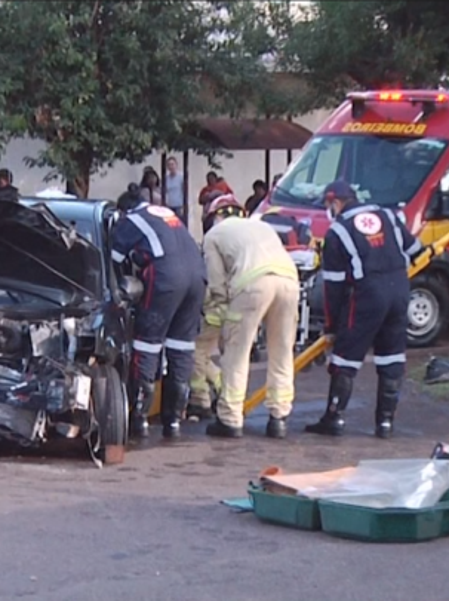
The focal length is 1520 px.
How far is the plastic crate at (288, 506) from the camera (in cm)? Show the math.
Opposite edges: (251, 503), (319, 516)
Physical size ≈ 34.7 cm
Size in pixels = √((319 − 251)² + (516 − 503)²) = 69 px
Depth = focal length × physical size ÷ size in pixels = 1520 × 34.7 ÷ 69 = 764.4 cm
